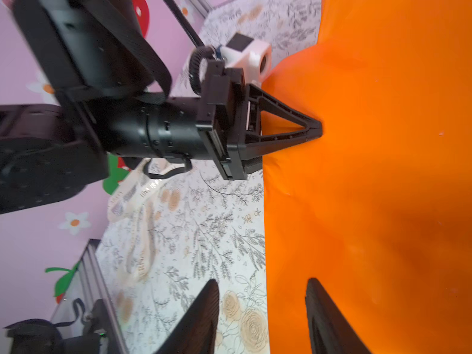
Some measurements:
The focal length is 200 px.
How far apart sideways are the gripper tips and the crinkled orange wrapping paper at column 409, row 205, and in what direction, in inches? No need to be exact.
4 to the right
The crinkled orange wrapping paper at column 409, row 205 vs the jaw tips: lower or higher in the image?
Higher
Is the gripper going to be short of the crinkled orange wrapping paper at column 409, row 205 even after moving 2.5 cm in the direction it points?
Yes
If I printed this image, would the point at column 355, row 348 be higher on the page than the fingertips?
No
